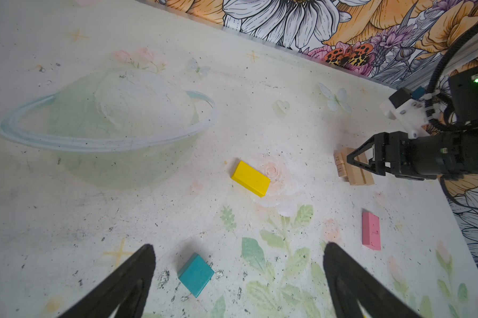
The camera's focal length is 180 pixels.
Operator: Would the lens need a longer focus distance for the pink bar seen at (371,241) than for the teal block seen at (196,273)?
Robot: Yes.
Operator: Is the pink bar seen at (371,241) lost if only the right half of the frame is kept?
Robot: No.
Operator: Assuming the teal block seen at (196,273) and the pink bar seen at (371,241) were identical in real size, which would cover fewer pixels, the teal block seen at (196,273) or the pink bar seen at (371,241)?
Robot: The pink bar.
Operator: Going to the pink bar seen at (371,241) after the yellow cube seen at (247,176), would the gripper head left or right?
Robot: Right.
